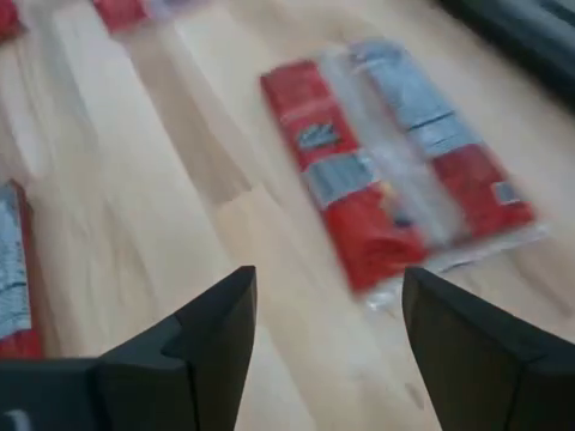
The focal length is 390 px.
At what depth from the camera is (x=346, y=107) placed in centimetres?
23.6

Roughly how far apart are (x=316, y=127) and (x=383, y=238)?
3.15 inches

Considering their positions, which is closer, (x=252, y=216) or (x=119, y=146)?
(x=252, y=216)

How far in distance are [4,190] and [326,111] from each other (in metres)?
0.199

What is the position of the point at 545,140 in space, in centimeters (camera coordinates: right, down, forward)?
(15.4, -4.5, 22.7)

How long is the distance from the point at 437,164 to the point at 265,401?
0.490ft

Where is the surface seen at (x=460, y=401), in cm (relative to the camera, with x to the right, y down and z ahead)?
(3.4, 3.7, 7.6)

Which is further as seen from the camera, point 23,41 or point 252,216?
point 23,41

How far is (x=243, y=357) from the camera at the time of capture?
0.302ft

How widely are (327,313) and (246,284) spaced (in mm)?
109

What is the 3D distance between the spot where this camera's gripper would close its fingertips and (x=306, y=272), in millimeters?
96

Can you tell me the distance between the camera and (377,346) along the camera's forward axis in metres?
0.181

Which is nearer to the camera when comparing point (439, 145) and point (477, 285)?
point (477, 285)

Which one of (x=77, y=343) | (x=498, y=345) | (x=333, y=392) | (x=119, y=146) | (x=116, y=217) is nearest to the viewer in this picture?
(x=498, y=345)

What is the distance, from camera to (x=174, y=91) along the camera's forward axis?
11.09 inches

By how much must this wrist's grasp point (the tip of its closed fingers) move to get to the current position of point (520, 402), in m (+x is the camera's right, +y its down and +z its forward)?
(0.023, 0.010, -0.050)

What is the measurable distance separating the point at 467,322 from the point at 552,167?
19.3 centimetres

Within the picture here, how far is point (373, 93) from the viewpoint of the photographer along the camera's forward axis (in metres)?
0.241

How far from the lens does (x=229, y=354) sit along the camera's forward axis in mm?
79

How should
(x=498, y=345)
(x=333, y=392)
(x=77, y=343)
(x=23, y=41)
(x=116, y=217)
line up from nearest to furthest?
1. (x=498, y=345)
2. (x=333, y=392)
3. (x=77, y=343)
4. (x=116, y=217)
5. (x=23, y=41)

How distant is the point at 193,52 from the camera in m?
0.301

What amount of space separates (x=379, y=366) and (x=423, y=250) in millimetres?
59

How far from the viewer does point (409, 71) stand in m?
0.250

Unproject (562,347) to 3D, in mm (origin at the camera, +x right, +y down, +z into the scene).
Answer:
(45, 21, 62)

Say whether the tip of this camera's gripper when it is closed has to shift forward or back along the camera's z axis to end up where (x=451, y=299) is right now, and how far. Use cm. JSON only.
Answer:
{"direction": "back", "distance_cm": 2.7}

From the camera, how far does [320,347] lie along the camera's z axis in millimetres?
184

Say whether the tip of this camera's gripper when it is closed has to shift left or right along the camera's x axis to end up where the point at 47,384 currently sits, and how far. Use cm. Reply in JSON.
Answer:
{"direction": "left", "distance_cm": 3.4}
